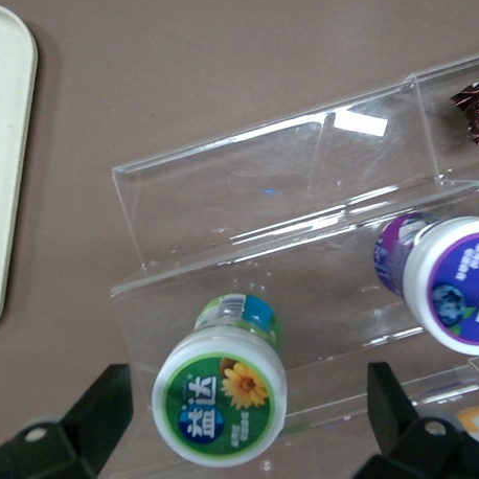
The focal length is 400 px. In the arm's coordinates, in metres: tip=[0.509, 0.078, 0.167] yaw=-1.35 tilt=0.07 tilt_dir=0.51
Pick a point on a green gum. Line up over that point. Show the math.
Green gum: pixel (221, 391)
Spot straight below the gripper: (255, 356)
Error right in the image ≈ -0.014 m
Error up in the image ≈ -0.013 m
Image right, in the arm's axes = (cos(yaw), sin(yaw)) = (cos(-1.35), sin(-1.35)) = (0.219, -0.976)
Image up, in the arm's axes = (-sin(yaw), cos(yaw)) = (0.976, 0.219)
Move = error right · image right + error up · image up = -0.014 · (0.219, -0.976) + (-0.013) · (0.976, 0.219) = (-0.016, 0.011) m
New position = tip + move = (0.509, 0.078) + (-0.016, 0.011) = (0.493, 0.089) m
Distance to move = √((-0.016)² + 0.011²) = 0.019 m
Already lined up (within 0.02 m)? 0.019 < 0.02, so yes
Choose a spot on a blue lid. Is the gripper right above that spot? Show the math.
Blue lid: pixel (478, 284)
Spot straight below the gripper: (255, 356)
Error right in the image ≈ 0.088 m
Error up in the image ≈ 0.030 m
Image right, in the arm's axes = (cos(yaw), sin(yaw)) = (cos(-1.35), sin(-1.35)) = (0.219, -0.976)
Image up, in the arm's axes = (-sin(yaw), cos(yaw)) = (0.976, 0.219)
Move = error right · image right + error up · image up = 0.088 · (0.219, -0.976) + 0.030 · (0.976, 0.219) = (0.049, -0.079) m
New position = tip + move = (0.509, 0.078) + (0.049, -0.079) = (0.558, -0.001) m
Distance to move = √(0.049² + (-0.079)²) = 0.093 m
Lined up (within 0.02 m)? 0.093 ≥ 0.02, so no
